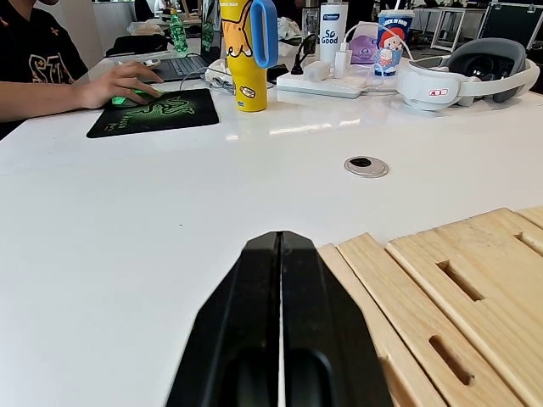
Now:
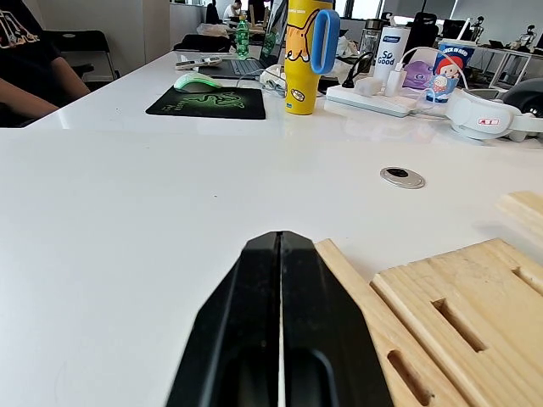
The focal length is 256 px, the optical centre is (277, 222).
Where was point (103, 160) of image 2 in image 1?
[47, 205]
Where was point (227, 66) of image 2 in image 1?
[168, 67]
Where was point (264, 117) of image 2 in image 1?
[217, 120]
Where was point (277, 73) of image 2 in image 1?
[221, 69]
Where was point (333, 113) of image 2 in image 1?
[287, 103]
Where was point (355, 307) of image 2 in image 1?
on the gripper
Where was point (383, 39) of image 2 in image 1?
[323, 17]
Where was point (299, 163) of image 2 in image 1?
[263, 168]
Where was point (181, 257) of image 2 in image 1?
[155, 307]
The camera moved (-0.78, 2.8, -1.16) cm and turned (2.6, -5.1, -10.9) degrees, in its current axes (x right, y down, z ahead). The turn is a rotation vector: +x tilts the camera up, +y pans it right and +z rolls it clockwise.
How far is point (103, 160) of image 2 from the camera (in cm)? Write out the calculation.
In image 1: (47, 205)
Lens distortion: small
Without the rotation = (47, 205) rotated by (-2.6, 5.1, 10.9) degrees = (92, 179)
Parallax in y = 179 - 160 = 19 px
Pixels from centre = 179 - 222 = -43 px
Depth = (focal length * move down - pixels from centre * move ahead) / parallax = (256 * 2.8 - (-43) * (-1.16)) / 19 = (716.8 - 49.88) / 19 = 666.92 / 19 = 35.1 cm
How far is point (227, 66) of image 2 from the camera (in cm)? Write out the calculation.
In image 1: (168, 67)
Lens distortion: small
Without the rotation = (168, 67) rotated by (-2.6, 5.1, 10.9) degrees = (224, 72)
Parallax in y = 72 - 66 = 6 px, too small to triangulate
Depth by eye: about 95.6 cm
